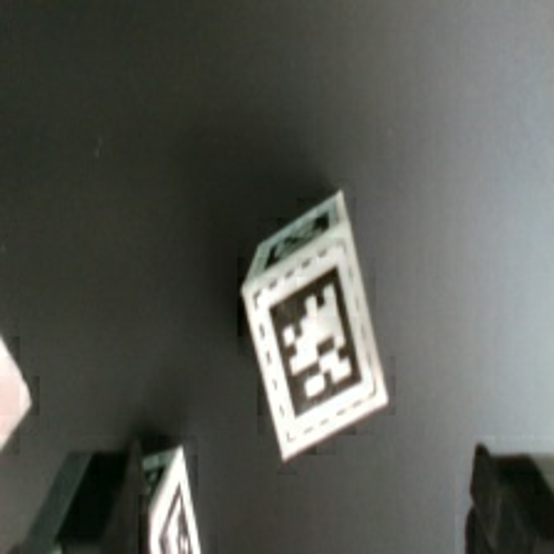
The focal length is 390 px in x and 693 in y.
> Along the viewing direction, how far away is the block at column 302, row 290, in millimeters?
104
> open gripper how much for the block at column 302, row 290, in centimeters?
3.1
